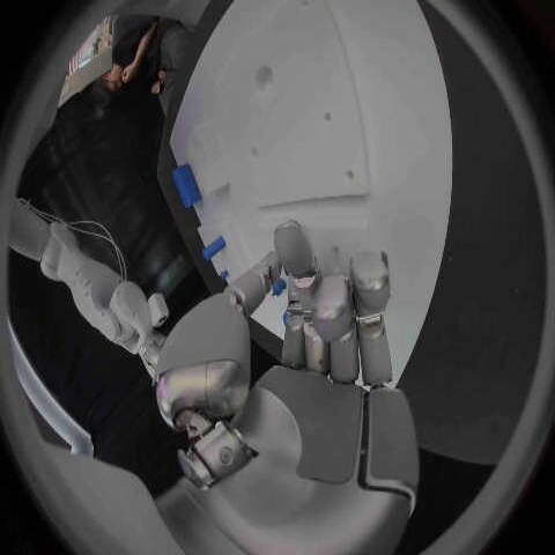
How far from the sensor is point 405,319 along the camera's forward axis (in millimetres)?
115

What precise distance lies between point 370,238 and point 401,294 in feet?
0.155

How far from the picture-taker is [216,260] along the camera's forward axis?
0.302 m

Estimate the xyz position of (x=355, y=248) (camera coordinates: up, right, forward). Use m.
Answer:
(0.017, 0.055, 0.108)

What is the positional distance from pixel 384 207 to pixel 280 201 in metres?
0.084

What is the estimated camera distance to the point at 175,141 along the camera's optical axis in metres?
0.212

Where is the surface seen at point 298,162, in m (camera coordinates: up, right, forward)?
(0.067, 0.014, 0.104)

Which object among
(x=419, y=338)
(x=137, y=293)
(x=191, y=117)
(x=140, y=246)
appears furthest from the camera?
(x=140, y=246)

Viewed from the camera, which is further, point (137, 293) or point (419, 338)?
point (137, 293)

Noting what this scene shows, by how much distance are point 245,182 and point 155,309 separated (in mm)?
277

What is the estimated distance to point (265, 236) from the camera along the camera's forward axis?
180 millimetres

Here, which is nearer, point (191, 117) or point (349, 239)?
point (349, 239)

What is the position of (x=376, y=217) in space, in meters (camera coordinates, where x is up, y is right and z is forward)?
(0.033, 0.068, 0.096)

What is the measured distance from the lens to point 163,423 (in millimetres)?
705

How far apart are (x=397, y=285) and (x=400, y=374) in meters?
0.114

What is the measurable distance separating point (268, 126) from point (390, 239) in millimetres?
114

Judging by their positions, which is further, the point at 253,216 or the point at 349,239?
the point at 253,216

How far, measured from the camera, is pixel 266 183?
0.133m

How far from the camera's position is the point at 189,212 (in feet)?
1.149

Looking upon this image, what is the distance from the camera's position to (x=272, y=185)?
130 mm

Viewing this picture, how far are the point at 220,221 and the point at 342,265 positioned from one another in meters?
0.191

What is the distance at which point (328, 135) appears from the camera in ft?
0.266

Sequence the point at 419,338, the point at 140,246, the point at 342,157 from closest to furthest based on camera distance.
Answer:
the point at 342,157 < the point at 419,338 < the point at 140,246
